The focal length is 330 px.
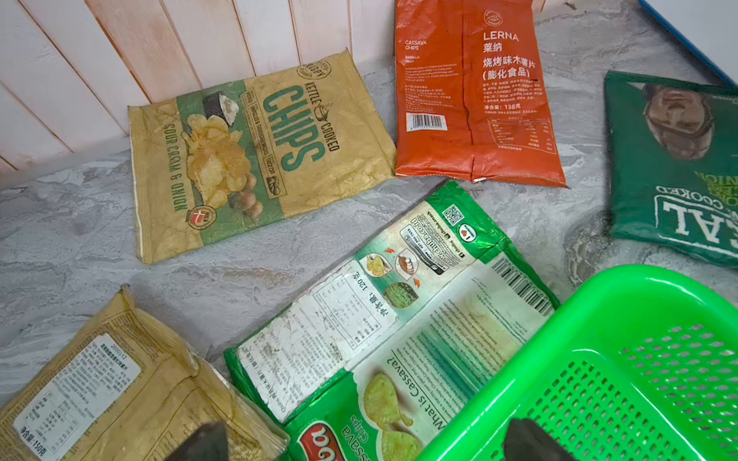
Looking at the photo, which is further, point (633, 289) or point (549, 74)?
point (549, 74)

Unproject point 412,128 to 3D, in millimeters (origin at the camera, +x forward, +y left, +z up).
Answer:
(389, -50, 111)

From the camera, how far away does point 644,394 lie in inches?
10.73

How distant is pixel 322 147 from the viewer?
0.390m

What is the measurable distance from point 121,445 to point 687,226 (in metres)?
0.564

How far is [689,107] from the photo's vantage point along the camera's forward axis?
0.427m

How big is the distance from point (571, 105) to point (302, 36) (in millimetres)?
363

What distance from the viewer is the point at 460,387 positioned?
0.901ft

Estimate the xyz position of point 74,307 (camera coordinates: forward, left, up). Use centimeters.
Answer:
(32.0, 29.0, -7.1)

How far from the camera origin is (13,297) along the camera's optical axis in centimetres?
32.4

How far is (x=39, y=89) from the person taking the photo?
1.169 ft

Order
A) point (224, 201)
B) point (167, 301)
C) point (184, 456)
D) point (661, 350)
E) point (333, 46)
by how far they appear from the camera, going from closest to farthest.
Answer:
point (184, 456) < point (661, 350) < point (167, 301) < point (224, 201) < point (333, 46)

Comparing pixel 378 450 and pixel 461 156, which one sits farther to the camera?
pixel 461 156

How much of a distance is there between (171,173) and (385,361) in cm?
30.9

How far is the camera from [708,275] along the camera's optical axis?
0.346 metres

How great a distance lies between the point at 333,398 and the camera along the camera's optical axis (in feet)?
0.877

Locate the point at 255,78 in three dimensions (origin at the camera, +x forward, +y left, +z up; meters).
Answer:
(0.440, 0.149, 0.186)

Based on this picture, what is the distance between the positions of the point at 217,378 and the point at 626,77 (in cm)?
59.9

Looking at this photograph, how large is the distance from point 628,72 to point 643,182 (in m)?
0.181

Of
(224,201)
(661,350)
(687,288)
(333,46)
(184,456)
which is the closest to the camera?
(184,456)

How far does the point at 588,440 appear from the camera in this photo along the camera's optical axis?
255 mm

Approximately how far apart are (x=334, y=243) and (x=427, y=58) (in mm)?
270

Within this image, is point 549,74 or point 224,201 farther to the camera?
point 549,74
